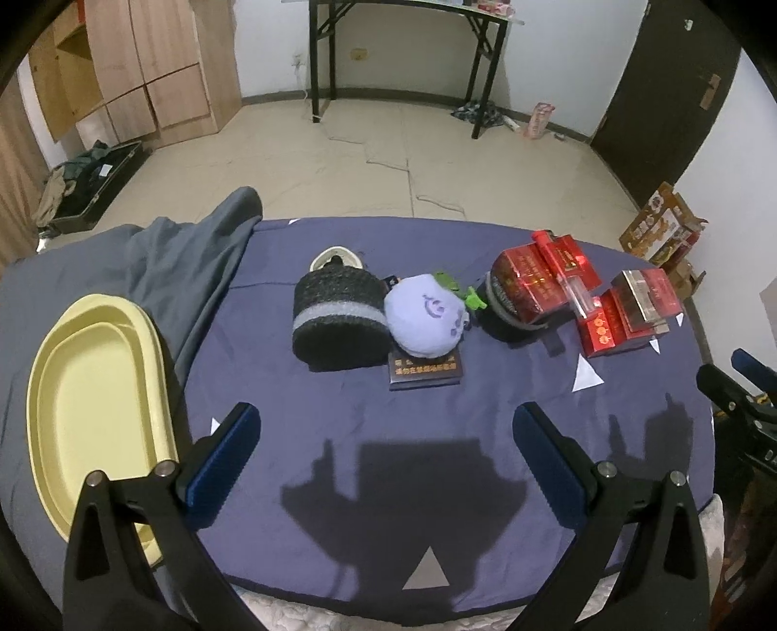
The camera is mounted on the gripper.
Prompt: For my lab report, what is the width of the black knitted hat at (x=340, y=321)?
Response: 6.0 centimetres.

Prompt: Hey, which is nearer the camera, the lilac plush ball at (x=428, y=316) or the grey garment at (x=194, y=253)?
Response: The lilac plush ball.

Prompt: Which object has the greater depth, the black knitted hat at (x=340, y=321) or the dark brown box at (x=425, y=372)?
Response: The dark brown box.

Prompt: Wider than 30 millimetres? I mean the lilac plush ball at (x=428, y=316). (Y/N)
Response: Y.

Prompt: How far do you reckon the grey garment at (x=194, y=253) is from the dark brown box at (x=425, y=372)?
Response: 25.0 centimetres.

